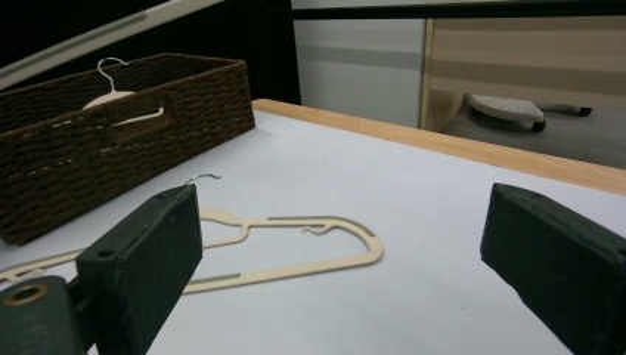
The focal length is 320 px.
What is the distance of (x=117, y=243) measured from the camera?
0.07 meters

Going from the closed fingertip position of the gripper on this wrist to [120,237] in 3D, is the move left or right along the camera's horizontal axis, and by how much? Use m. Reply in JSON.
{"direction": "left", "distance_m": 0.049}

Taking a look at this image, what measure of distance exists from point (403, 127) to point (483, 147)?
13.2 cm

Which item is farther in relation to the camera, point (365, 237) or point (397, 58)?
point (397, 58)

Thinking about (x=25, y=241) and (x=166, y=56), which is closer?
(x=25, y=241)

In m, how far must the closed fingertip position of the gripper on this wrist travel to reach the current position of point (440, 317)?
0.19

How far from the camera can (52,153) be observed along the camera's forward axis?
0.36 m

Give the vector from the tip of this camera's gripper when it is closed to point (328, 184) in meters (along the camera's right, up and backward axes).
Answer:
(0.012, 0.001, -0.295)

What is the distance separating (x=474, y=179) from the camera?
380 millimetres

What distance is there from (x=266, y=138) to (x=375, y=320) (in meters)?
0.37

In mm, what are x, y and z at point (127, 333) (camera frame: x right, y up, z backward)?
(-36, -30, -63)

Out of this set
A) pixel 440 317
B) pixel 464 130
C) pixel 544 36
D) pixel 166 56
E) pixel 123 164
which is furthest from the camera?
pixel 464 130

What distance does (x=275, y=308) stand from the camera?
265mm

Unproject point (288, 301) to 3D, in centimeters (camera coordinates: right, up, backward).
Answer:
(-2.0, -10.3, -27.0)

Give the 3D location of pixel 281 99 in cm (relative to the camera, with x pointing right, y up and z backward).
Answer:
(-15.6, 40.0, -163.7)

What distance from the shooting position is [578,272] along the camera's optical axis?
2.66 inches

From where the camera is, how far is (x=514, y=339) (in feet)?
0.73

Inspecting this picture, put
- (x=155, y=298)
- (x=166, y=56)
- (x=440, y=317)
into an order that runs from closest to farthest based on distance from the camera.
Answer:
1. (x=155, y=298)
2. (x=440, y=317)
3. (x=166, y=56)

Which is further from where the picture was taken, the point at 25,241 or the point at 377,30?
the point at 377,30

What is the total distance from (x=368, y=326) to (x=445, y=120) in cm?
174.2

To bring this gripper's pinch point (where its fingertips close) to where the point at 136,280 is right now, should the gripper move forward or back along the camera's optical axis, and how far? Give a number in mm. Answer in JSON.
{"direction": "back", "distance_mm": 48}

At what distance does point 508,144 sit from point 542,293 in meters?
1.76

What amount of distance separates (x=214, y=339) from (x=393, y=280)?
153 mm

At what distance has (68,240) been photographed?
0.37 meters

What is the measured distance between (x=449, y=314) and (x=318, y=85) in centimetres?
163.5

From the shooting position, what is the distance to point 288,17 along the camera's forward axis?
1.30m

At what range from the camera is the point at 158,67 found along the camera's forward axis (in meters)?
0.66
